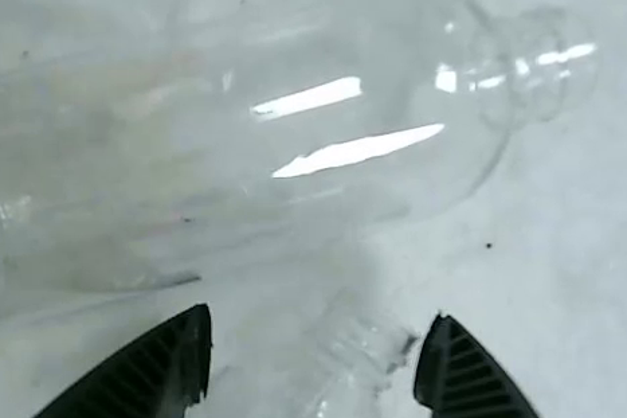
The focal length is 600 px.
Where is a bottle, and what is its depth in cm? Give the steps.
Pixel: (118, 172)
Opposite edges: (224, 22), (282, 251)
Span in pixels = √((282 − 224)² + (251 − 22)²) = 236 px
True span ≈ 5.3 cm
Distance from the camera = focal length × true span ÷ span in pixels = 600 × 5.3 ÷ 236 = 13.5 cm
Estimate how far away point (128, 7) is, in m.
0.131
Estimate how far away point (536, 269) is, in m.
0.144
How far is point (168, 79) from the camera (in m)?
0.134
